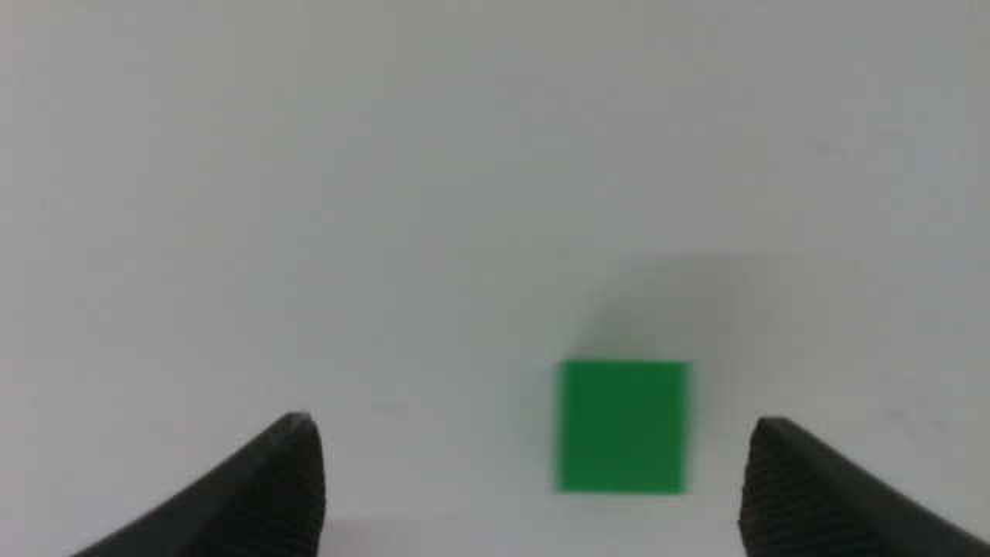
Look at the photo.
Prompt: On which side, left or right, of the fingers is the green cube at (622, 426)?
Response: For the green cube at (622, 426), it's right.

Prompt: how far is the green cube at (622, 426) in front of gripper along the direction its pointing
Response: Roughly 5.3 in ahead of the tips.

